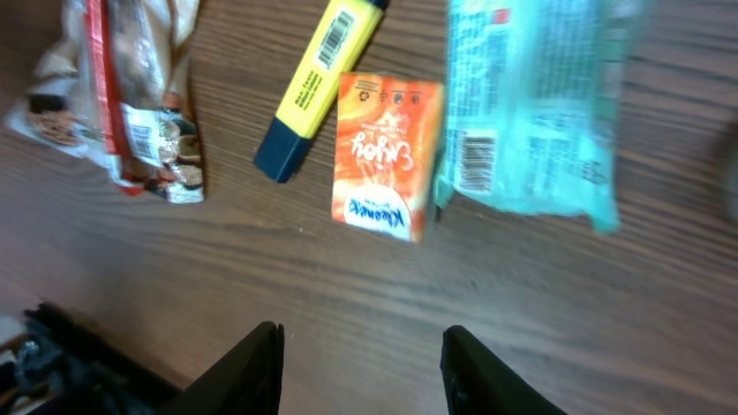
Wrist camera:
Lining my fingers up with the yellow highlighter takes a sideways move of 0.3in left.
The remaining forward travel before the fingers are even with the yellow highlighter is 5.0in.
